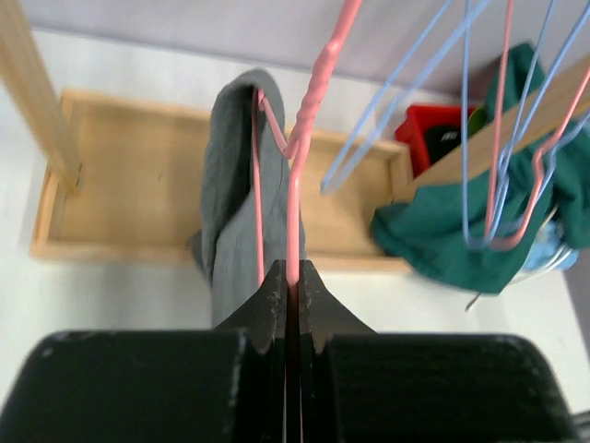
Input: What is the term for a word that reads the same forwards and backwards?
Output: Such a word is called a palindrome.
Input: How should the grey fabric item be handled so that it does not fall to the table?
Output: It should be moved slowly and kept level so that the fabric does not slip off its support.
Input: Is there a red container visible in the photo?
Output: Yes, a red container is visible.
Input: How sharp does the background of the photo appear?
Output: Somewhat soft and blurry.
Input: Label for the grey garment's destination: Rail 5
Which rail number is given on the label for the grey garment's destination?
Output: The label gives rail number 5.
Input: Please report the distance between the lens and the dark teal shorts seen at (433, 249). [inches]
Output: 21.8
